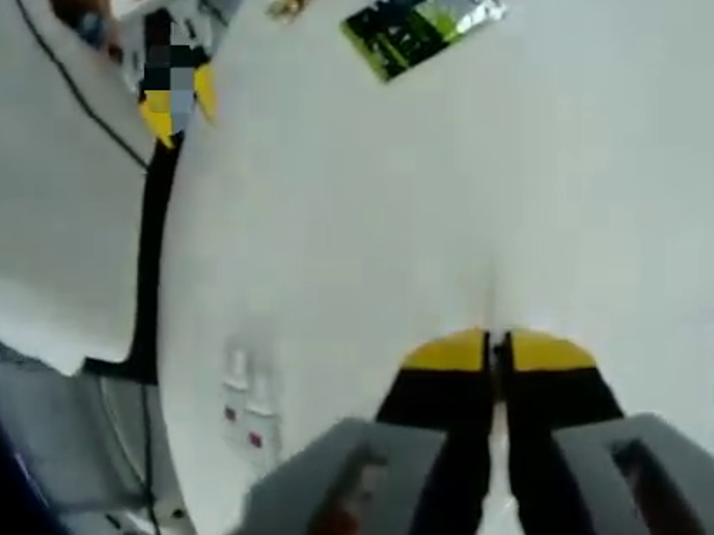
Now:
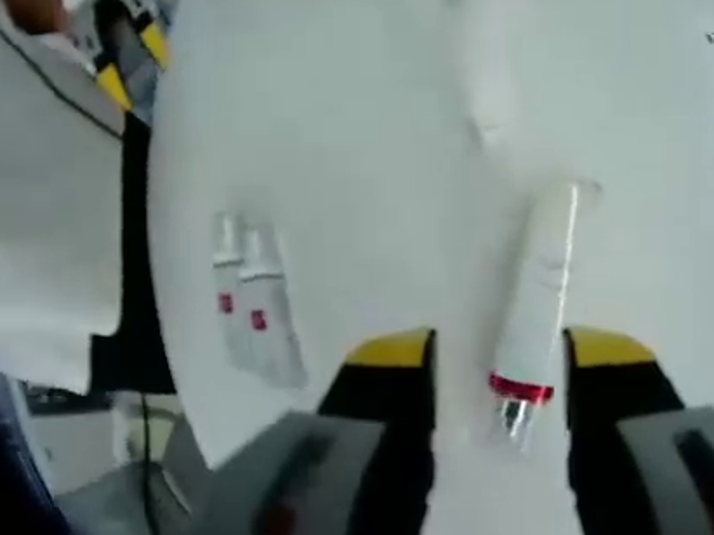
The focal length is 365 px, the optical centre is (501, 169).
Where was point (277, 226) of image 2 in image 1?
[282, 371]
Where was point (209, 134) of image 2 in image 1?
[230, 237]
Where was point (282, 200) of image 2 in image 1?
[290, 354]
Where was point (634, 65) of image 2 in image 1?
[632, 373]
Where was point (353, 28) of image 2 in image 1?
[391, 217]
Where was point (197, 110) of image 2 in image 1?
[222, 197]
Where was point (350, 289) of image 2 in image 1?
hidden
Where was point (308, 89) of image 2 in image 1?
[332, 264]
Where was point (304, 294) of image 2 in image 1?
[295, 428]
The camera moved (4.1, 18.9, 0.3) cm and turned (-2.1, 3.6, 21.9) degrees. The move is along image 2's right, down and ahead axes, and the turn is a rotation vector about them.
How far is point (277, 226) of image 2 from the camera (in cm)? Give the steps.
Same point in image 1: (282, 371)
Lens distortion: too large to triangulate
Estimated depth ≈ 23.8 cm
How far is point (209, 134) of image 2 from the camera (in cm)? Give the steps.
Same point in image 1: (230, 237)
Lens distortion: too large to triangulate
Estimated depth ≈ 26.8 cm
